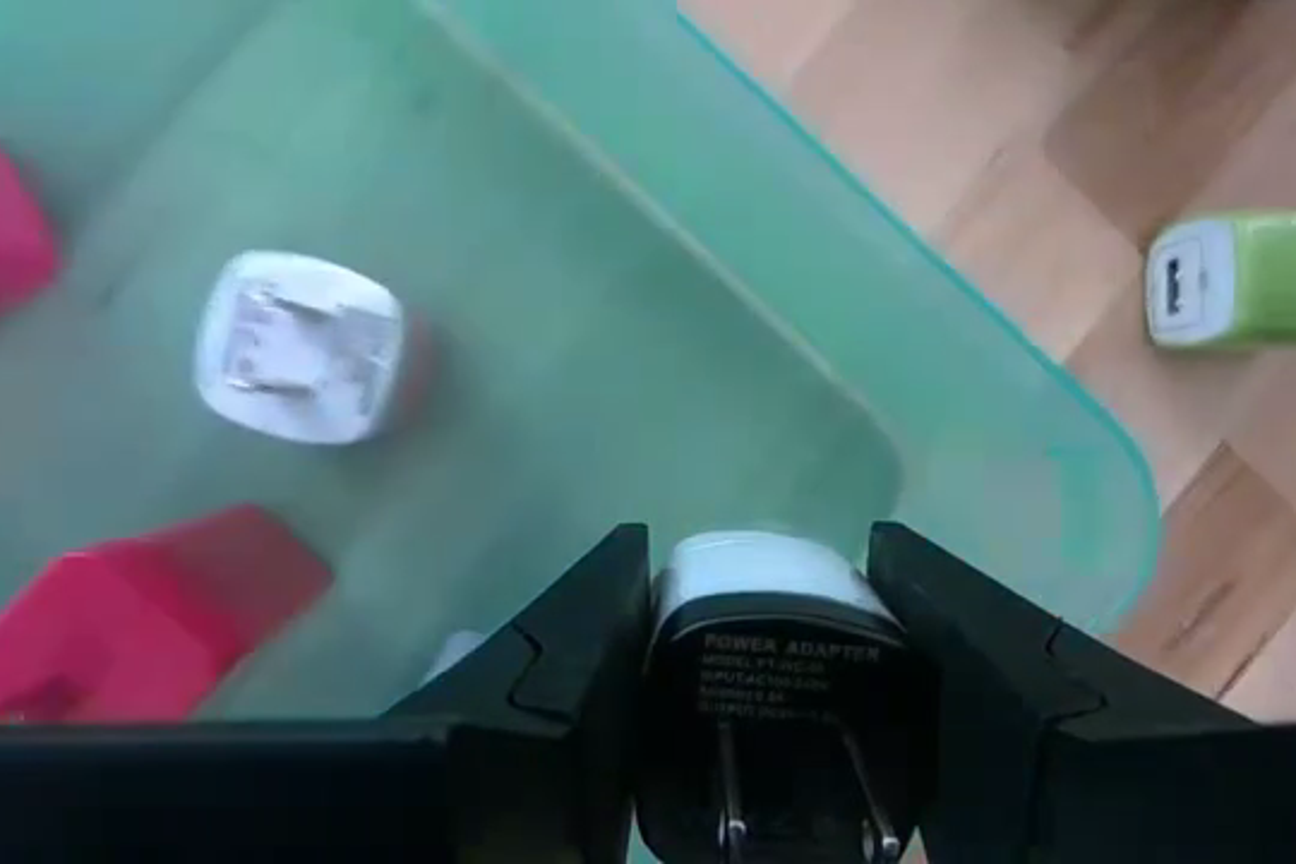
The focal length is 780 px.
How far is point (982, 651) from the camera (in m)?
0.069
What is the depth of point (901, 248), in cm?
17.4
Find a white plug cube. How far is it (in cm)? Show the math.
Location: (301, 354)
Edges: (276, 435), (328, 262)
Apparent size = √((328 − 276)² + (435 − 262)²) = 181 px
Actual size ≈ 3.0 cm
Distance = focal length × actual size ÷ apparent size = 780 × 3.0 ÷ 181 = 12.9 cm
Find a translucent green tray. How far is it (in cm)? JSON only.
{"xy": [918, 382], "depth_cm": 17.6}
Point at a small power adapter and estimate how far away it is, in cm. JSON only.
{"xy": [766, 630], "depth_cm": 7.5}
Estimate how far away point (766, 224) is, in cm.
16.9
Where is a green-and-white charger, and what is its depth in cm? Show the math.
Location: (1273, 279)
Edges: (1272, 211), (1274, 343)
Apparent size = √((1274 − 1272)² + (343 − 211)²) = 132 px
Actual size ≈ 2.7 cm
Distance = focal length × actual size ÷ apparent size = 780 × 2.7 ÷ 132 = 16.0 cm
